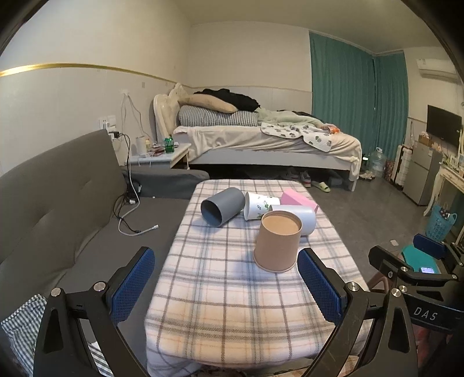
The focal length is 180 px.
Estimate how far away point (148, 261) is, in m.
0.098
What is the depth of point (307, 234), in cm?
36.6
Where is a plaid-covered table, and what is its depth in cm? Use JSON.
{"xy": [220, 304], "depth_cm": 24.6}
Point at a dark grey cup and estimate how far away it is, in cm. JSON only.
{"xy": [221, 206], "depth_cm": 40.3}
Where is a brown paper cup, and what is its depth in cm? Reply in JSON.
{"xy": [277, 241], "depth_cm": 27.2}
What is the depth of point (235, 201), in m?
0.436
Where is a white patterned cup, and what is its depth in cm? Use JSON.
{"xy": [259, 205], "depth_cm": 41.5}
